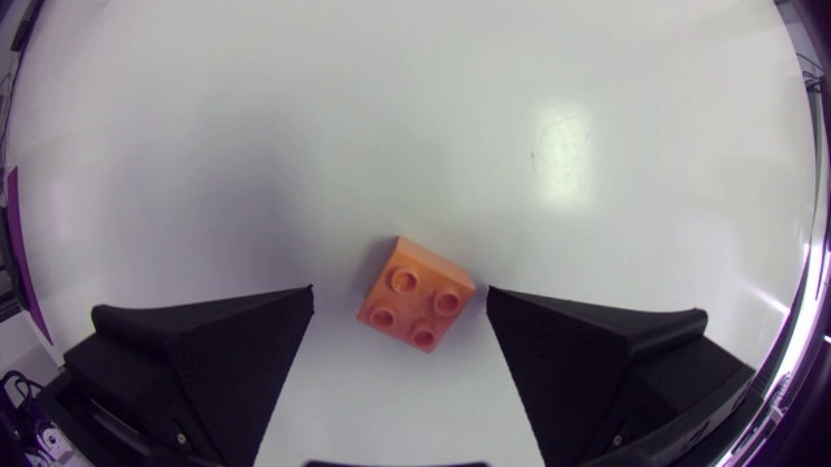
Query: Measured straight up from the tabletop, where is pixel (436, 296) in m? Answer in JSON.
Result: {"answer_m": 0.021}
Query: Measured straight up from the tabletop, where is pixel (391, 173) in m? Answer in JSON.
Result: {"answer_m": 0.000}
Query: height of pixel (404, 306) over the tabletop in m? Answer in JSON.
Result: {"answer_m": 0.019}
